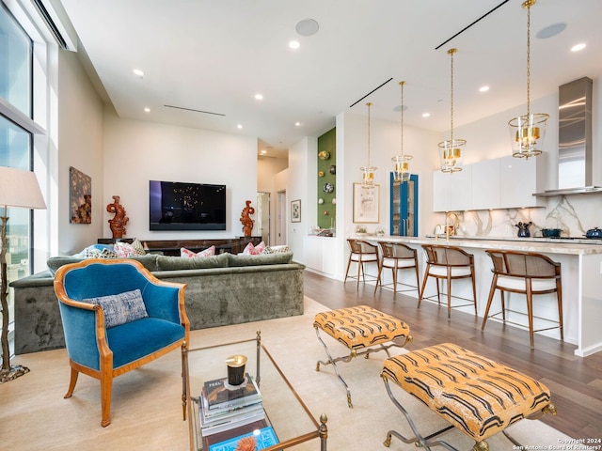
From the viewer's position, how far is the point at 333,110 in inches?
218

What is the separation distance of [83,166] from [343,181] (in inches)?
183

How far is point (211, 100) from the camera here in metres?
5.08

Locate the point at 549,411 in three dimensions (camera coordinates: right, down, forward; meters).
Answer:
(1.08, 0.80, 1.18)

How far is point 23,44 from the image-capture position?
10.5ft

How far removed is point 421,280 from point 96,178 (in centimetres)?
632

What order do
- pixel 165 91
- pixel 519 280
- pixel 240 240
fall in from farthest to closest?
pixel 240 240 > pixel 165 91 > pixel 519 280

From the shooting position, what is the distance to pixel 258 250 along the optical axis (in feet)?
12.1

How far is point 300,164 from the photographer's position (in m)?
7.61

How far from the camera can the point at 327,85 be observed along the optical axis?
4.54 metres

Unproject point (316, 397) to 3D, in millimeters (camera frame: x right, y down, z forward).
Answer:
(104, 1158, 1830)

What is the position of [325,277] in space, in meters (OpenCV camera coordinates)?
(0.54, 1.13, 5.93)

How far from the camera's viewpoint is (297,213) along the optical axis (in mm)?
7660

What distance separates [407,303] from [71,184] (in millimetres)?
5143

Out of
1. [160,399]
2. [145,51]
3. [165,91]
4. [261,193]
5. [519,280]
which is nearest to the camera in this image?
[160,399]

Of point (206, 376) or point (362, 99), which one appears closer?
point (206, 376)

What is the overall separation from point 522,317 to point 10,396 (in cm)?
460

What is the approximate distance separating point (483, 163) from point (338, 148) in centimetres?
303

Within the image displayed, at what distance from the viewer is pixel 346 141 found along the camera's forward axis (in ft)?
18.6

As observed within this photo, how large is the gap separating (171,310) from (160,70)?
3.73 metres

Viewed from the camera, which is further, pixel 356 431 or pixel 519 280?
pixel 519 280

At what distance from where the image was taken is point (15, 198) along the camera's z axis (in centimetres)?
183

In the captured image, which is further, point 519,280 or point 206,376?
point 519,280
